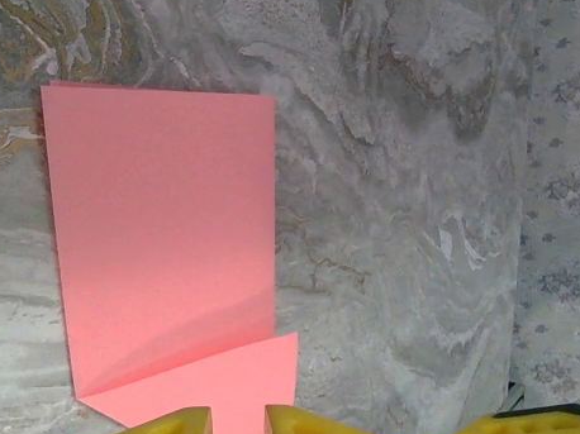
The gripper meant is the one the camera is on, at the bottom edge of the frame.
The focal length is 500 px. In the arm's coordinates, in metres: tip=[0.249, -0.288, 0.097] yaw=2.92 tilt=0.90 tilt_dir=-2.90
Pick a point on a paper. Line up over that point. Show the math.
Paper: pixel (162, 175)
Spot straight below the gripper: (28, 348)
Gap right in the picture ≈ 0.050 m
Gap up in the picture ≈ 0.053 m
Picture right, in the arm's axes = (cos(yaw), sin(yaw)) = (cos(2.92), sin(2.92)) = (-0.976, 0.220)
Picture up, in the arm's axes = (-sin(yaw), cos(yaw)) = (-0.220, -0.976)
Move = gap right * picture right + gap up * picture up = 0.050 * (-0.976, 0.220) + 0.053 * (-0.220, -0.976) = (-0.060, -0.041) m
New position = tip + move = (0.249, -0.288) + (-0.060, -0.041) = (0.189, -0.329) m
Length of the move = sqrt((-0.060)^2 + (-0.041)^2) = 0.073 m
Lined up before the move (within 0.02 m)? 0.073 >= 0.02, so no
